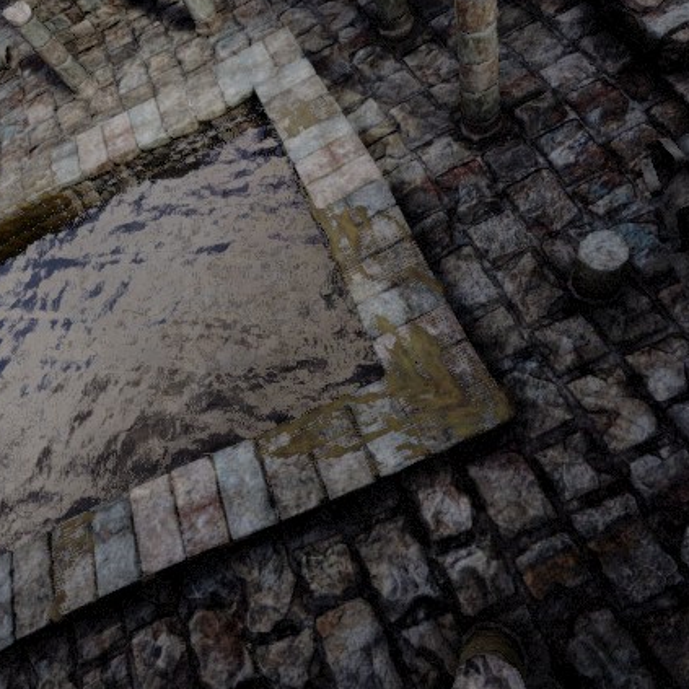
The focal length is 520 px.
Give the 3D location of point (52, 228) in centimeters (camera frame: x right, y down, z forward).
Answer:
(-642, -257, 1136)

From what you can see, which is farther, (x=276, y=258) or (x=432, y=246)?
(x=276, y=258)

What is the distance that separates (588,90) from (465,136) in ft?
6.97

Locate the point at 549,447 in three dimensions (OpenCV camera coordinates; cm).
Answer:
(260, 129, 668)

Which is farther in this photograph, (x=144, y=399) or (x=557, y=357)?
(x=144, y=399)

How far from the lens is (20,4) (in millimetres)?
10845

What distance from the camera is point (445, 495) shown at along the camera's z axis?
6.75 meters

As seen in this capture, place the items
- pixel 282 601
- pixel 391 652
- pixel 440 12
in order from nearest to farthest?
pixel 391 652
pixel 282 601
pixel 440 12

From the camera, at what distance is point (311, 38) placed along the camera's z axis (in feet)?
36.4

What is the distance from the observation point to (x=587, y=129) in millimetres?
8199

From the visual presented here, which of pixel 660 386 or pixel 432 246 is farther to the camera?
pixel 432 246

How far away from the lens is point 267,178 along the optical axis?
1019cm

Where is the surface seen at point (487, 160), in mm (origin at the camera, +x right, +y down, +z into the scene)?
(2368, -3059, 8502)

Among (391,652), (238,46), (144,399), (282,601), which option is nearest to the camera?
(391,652)

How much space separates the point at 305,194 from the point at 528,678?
26.4 feet

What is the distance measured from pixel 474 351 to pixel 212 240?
18.3 ft

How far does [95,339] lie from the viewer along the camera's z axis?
985 centimetres

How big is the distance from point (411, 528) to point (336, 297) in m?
3.82

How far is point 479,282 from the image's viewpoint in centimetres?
779

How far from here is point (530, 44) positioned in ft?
30.4

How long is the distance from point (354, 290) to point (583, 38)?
6202 mm

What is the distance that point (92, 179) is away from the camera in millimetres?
11172

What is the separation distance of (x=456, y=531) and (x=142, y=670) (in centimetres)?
444
